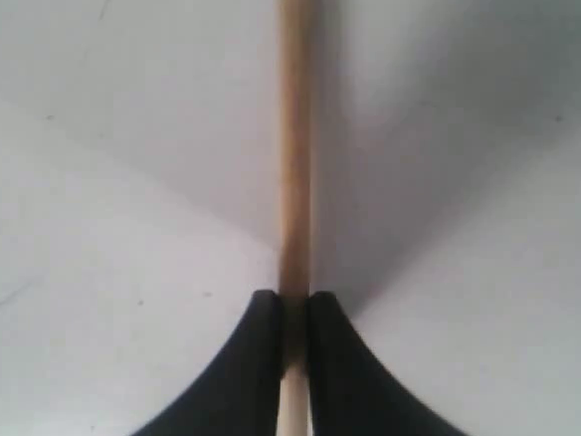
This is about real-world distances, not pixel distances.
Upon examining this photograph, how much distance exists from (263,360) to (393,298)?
0.051 m

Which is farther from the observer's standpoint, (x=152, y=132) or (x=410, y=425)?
(x=152, y=132)

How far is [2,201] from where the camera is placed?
5.41 inches

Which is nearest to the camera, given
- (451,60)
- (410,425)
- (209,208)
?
(410,425)

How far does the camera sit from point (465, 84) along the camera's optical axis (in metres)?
0.108

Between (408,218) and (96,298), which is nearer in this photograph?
(408,218)

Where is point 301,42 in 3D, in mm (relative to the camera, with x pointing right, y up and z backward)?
(3, 40, -111)

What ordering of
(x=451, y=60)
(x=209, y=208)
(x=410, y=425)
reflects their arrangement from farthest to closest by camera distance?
(x=209, y=208) → (x=451, y=60) → (x=410, y=425)

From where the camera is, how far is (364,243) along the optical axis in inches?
4.88

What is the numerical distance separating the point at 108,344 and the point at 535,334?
11.7cm

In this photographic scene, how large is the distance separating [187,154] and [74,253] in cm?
4.6

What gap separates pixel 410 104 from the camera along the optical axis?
0.112 m

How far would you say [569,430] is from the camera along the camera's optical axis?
0.131 meters

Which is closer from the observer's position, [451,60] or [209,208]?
[451,60]

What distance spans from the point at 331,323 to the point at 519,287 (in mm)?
52

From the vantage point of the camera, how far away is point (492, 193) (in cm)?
11.5

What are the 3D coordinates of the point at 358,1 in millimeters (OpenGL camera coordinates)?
(15, 48, -107)

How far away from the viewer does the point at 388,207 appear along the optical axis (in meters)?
0.120

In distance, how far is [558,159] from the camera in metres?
0.110

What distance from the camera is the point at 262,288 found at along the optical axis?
133mm

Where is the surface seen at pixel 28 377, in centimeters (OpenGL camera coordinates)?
(-8.1, -4.9, -15.5)

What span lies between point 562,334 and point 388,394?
70 millimetres

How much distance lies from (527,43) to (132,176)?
0.324ft
